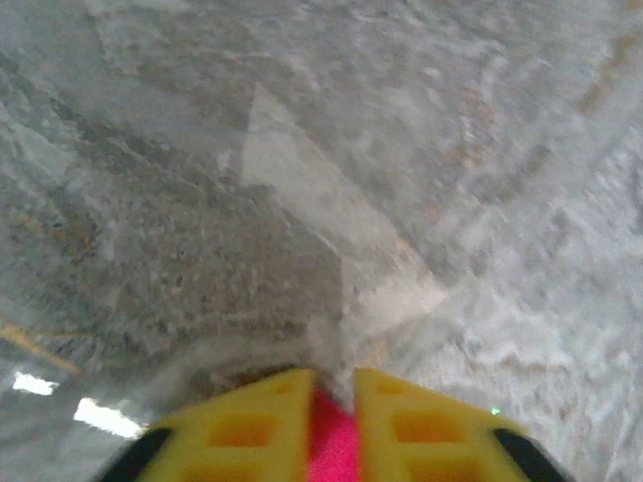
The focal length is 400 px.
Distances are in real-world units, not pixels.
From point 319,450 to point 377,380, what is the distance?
2.4 centimetres

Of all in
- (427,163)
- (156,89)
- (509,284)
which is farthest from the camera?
(509,284)

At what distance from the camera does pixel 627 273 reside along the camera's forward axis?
0.125 meters

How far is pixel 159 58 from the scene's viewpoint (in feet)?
0.202

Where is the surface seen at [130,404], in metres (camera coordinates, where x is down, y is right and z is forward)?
(0.033, -0.040, 0.080)

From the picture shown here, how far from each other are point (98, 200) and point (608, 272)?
0.455ft

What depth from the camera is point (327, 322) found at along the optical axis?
90 mm

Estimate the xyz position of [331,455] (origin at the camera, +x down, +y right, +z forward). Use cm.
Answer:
(5.0, 0.1, 9.1)

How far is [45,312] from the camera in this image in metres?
0.068

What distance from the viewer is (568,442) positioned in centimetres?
14.9

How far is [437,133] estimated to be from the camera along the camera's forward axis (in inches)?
3.29

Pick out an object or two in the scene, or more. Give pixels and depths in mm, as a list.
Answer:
- red cloth (334, 447): 91 mm

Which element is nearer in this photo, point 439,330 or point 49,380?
point 49,380

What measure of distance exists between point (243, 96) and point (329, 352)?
0.059m

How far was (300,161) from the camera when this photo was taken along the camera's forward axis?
75 mm

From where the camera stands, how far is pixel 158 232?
7.0 centimetres

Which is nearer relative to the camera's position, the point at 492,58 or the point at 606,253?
the point at 492,58

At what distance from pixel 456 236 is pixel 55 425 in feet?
0.308
